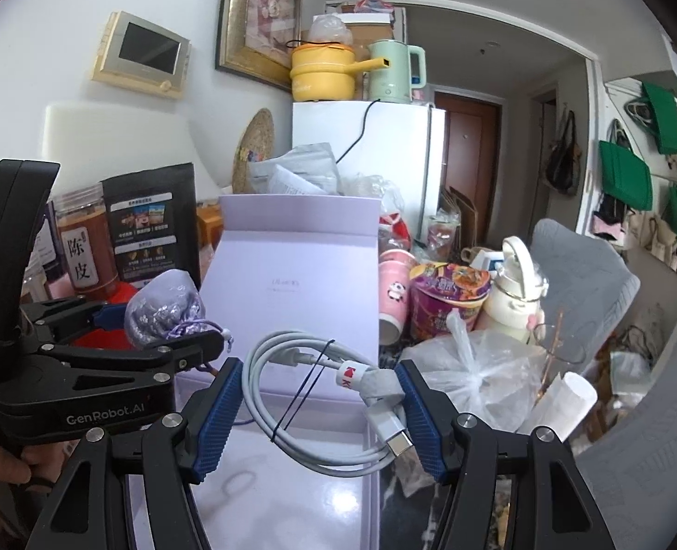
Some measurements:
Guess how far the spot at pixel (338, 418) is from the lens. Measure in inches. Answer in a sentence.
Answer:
The spot at pixel (338, 418) is at a depth of 10.6 in.
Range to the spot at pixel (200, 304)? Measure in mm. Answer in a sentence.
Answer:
Seen from the camera, the spot at pixel (200, 304) lies at a depth of 170 mm.
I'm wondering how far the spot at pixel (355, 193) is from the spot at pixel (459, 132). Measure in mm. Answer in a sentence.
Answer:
The estimated distance from the spot at pixel (355, 193) to the spot at pixel (459, 132) is 3357 mm.
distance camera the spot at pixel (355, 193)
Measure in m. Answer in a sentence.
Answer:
The distance between the lens and the spot at pixel (355, 193) is 0.624 m.
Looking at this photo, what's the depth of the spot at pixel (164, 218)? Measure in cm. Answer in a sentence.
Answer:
The spot at pixel (164, 218) is at a depth of 29.5 cm.
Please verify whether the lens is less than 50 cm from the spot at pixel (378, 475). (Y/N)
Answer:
Y.
